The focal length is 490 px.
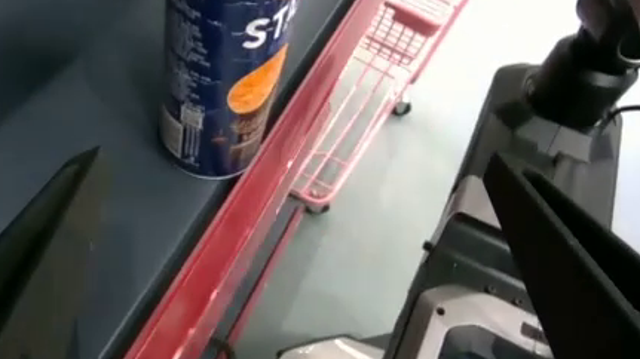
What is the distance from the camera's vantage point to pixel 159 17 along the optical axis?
0.364m

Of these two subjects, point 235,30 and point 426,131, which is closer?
point 235,30

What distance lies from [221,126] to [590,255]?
0.199 meters

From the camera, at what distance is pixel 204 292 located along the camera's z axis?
283 mm

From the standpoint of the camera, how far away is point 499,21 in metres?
2.155

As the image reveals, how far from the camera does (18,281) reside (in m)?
0.078

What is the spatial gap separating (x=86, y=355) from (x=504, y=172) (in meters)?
0.209

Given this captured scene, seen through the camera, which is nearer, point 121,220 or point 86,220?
point 86,220

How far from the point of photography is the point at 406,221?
5.020ft

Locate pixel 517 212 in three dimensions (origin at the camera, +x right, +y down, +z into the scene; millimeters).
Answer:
(46, 8, 121)

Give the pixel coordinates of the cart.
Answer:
[374, 89]

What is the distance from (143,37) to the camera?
13.70 inches

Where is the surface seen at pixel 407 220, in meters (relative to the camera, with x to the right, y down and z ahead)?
(0.259, 0.126, 1.536)

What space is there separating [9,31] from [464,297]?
41.8 centimetres

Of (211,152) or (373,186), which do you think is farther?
(373,186)

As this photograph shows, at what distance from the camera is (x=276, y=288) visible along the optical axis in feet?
4.236

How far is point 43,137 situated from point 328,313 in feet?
3.610

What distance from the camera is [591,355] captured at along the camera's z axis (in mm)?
93
